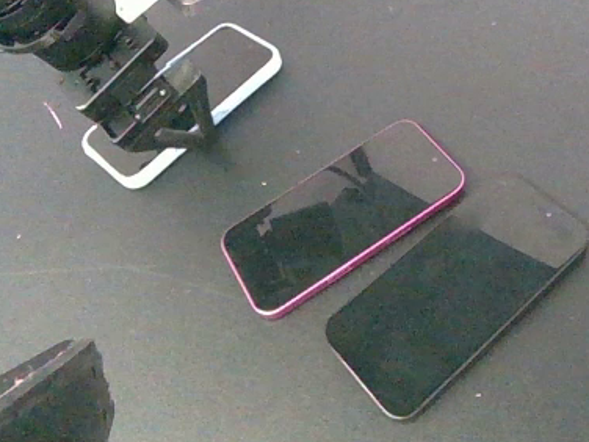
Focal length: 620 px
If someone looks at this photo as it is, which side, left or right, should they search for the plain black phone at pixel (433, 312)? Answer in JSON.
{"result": "right"}

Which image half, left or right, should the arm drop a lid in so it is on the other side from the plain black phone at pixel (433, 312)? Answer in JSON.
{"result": "left"}

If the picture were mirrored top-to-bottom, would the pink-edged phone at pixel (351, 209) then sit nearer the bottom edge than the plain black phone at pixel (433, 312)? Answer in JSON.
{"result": "yes"}

